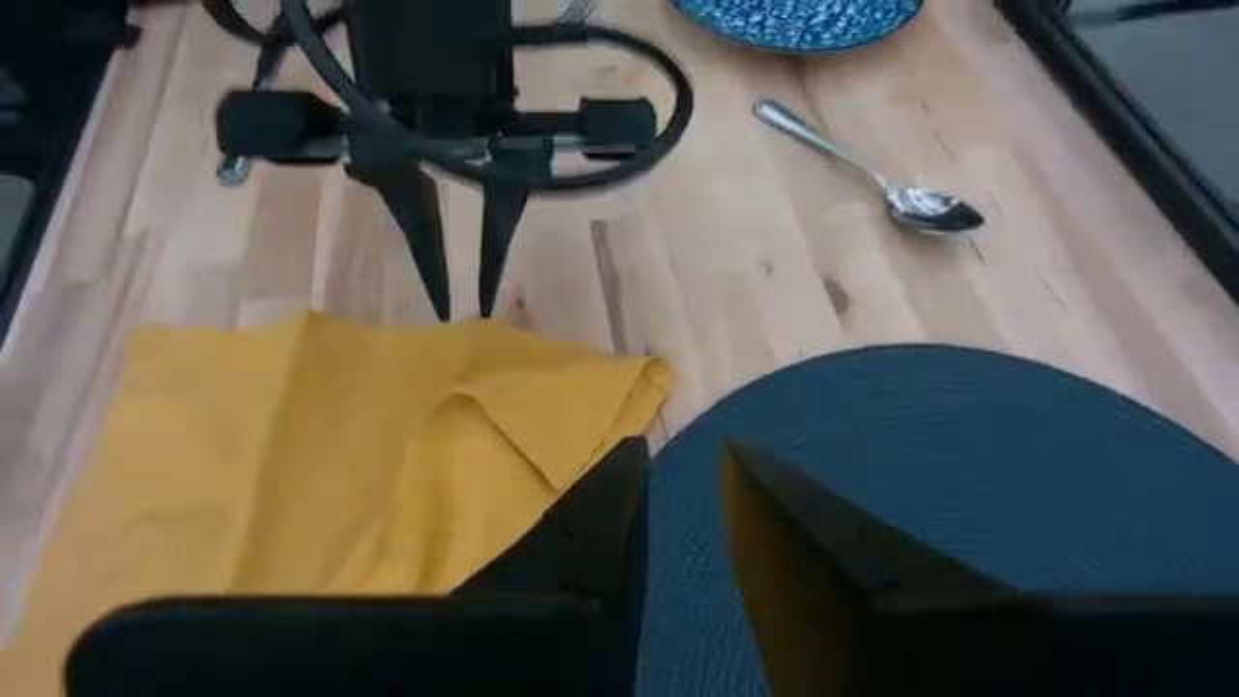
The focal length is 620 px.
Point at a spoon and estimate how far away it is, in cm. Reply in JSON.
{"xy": [922, 210], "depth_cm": 38.7}
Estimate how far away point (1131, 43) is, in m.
1.739
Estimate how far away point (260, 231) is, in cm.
41.2
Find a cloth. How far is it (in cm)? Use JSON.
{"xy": [333, 455], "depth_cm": 32.4}
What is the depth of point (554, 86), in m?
0.476
